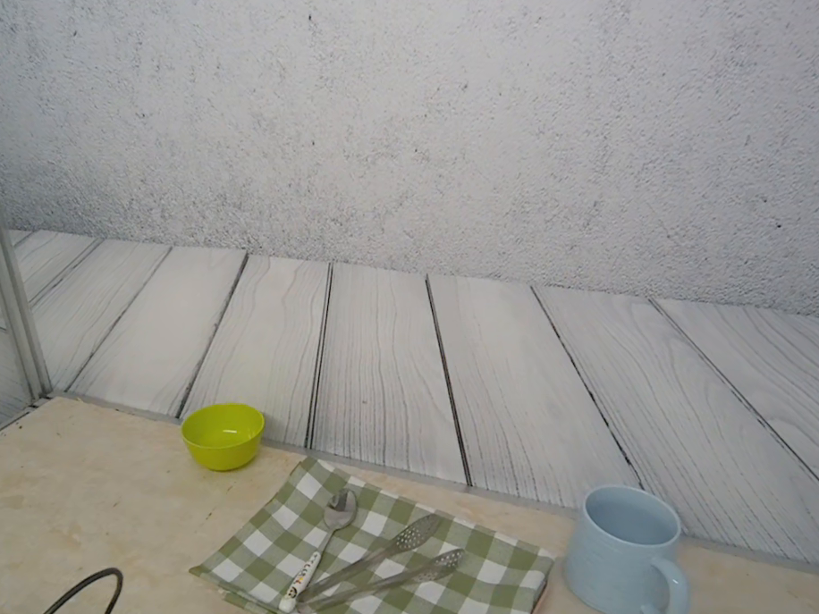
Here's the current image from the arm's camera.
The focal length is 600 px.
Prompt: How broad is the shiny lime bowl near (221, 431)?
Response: Roughly 10.1 cm.

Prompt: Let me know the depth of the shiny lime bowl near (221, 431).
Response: It's roughly 80.6 cm from the lens.

